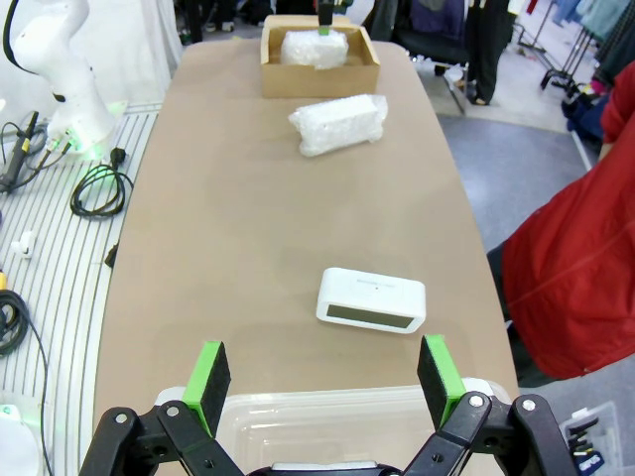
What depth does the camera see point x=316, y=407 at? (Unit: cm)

Roughly 34.7 cm from the viewpoint.

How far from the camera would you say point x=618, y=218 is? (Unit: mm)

Somewhere near 397 mm.

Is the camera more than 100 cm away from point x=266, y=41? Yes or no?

No

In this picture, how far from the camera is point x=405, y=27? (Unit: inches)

I'd say 80.7 in.

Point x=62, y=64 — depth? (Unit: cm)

Approximately 58.1 cm.

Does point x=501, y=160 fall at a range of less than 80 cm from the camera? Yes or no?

No

